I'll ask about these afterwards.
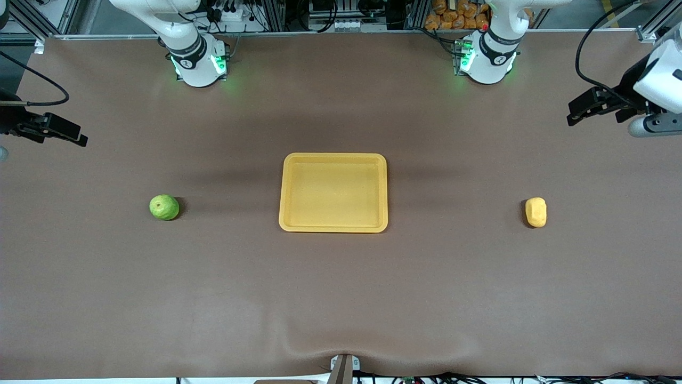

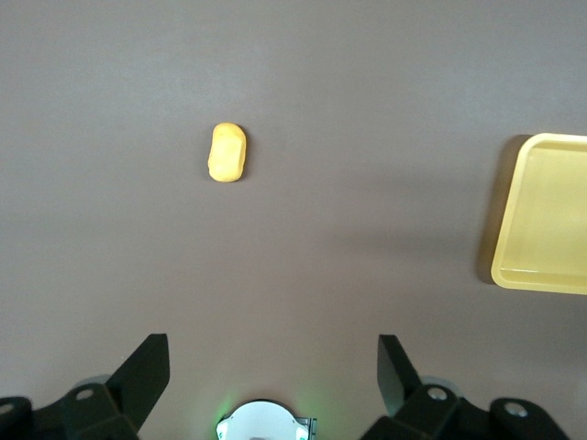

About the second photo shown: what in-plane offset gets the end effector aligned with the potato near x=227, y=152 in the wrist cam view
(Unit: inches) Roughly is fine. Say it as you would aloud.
four inches to the left, then five inches up
